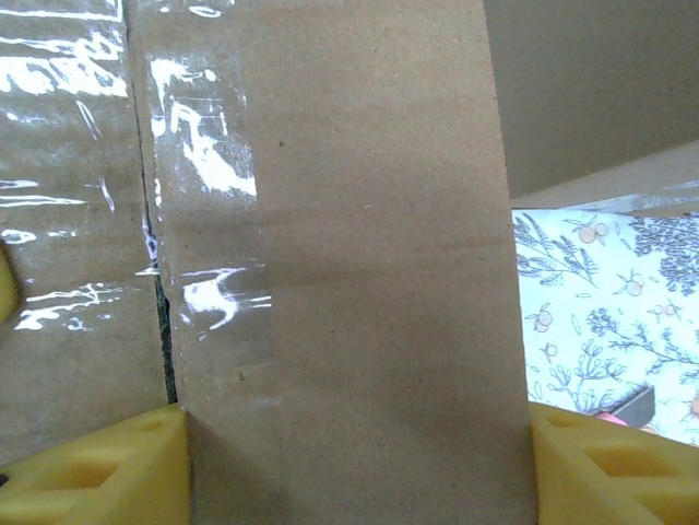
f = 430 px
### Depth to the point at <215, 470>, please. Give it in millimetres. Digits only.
77

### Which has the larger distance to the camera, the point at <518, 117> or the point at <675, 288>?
point at <675, 288>

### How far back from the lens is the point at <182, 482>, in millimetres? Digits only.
81

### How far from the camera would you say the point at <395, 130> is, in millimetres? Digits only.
81

